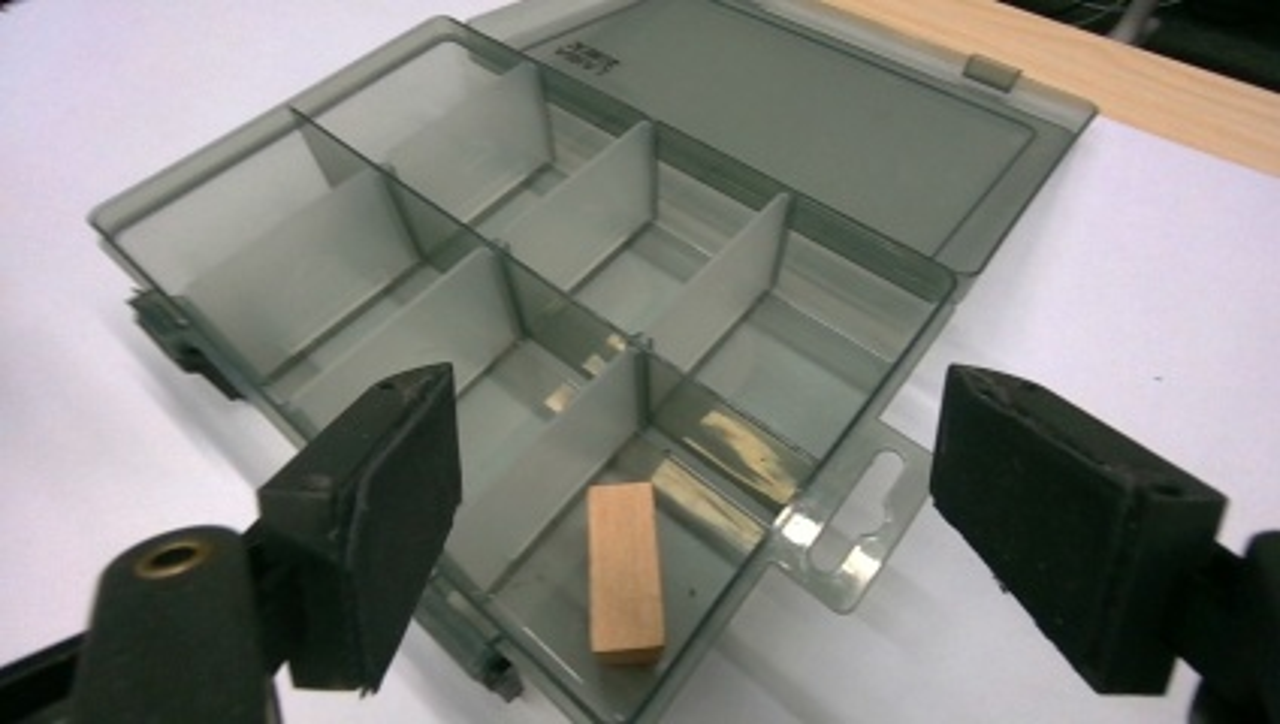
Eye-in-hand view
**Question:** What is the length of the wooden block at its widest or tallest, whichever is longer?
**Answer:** approx. 4 cm

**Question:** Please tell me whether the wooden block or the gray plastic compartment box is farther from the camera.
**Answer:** the gray plastic compartment box

